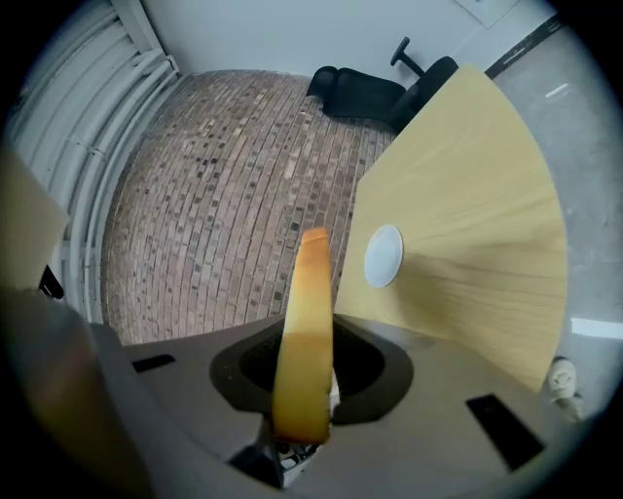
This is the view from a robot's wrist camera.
(1) how far away is point (261, 221) from the camera in this shot
Solution: 76.7cm
(2) How far into the scene is point (294, 110), counting from the camera?
Solution: 82.2cm
(3) What's the depth of point (201, 127) in this frame?
Solution: 72.2cm
(4) Where along the depth axis is point (252, 280), counting from the camera?
Solution: 74.7cm
